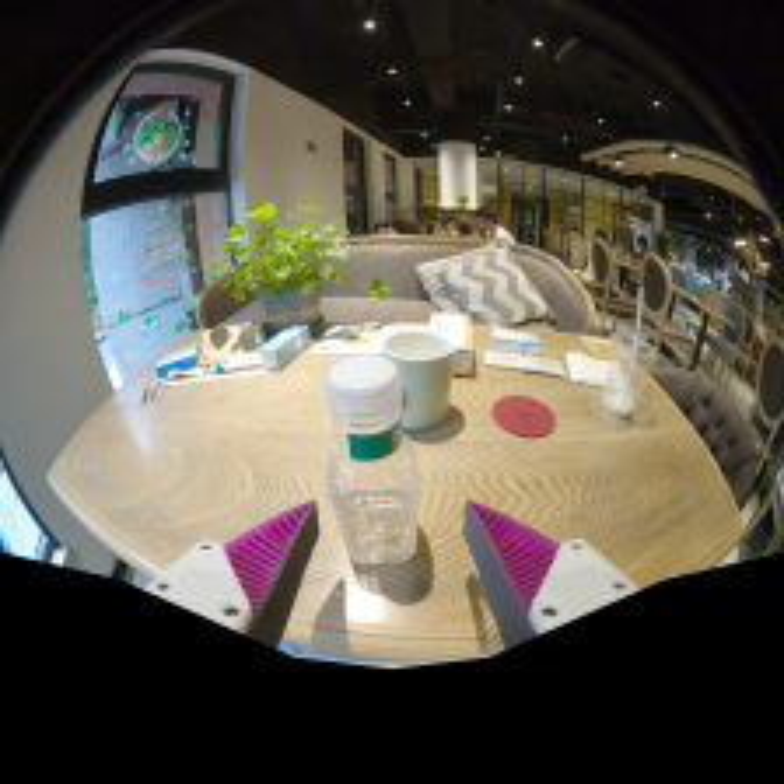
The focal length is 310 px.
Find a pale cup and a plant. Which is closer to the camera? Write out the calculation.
Pale cup: at (421, 376), depth ≈ 32.0 cm
Plant: at (278, 257), depth ≈ 50.8 cm
Comparison: 32.0 < 50.8
Closer: pale cup
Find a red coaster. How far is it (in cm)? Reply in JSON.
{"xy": [526, 414], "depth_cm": 38.1}
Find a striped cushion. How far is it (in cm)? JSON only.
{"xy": [484, 288], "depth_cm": 119.5}
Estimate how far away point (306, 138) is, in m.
1.967
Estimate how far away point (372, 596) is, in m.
0.194
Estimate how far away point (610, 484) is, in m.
0.265
